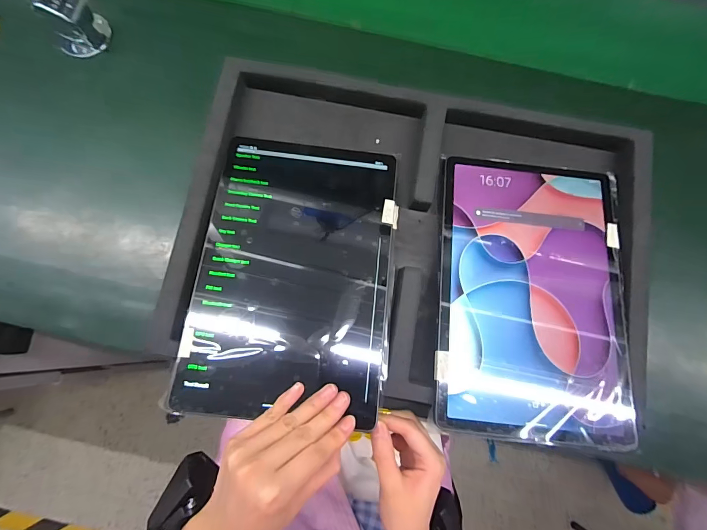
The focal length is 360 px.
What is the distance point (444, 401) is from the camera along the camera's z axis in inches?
11.79

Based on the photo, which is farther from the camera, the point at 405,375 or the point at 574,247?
the point at 574,247

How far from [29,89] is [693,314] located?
74.1cm

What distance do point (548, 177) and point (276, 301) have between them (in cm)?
29.8

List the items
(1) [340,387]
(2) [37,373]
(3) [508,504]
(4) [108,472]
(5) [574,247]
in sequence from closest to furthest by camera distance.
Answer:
1. (1) [340,387]
2. (5) [574,247]
3. (2) [37,373]
4. (3) [508,504]
5. (4) [108,472]

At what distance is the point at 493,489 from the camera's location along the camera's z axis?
3.216ft

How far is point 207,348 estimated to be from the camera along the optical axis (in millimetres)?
295

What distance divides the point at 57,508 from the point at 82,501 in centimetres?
8.0

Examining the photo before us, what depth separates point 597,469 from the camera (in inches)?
37.46

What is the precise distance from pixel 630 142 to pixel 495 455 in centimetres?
92.6

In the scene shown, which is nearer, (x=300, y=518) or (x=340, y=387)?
(x=340, y=387)

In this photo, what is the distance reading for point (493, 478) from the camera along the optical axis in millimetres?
986

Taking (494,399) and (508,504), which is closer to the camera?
(494,399)

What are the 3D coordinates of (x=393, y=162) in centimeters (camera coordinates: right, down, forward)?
(4.0, -10.2, 35.5)

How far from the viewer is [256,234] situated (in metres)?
0.324

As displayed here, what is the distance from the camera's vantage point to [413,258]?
1.136 ft

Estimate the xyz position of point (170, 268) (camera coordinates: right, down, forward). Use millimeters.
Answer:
(-159, 3, 312)

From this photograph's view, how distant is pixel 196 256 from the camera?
1.027ft

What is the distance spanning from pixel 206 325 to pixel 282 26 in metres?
0.405

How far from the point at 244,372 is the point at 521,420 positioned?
234mm

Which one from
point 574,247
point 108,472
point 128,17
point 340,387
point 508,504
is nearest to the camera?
point 340,387

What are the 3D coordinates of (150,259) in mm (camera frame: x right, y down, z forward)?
(-198, -5, 348)

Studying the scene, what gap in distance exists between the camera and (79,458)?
1.110m
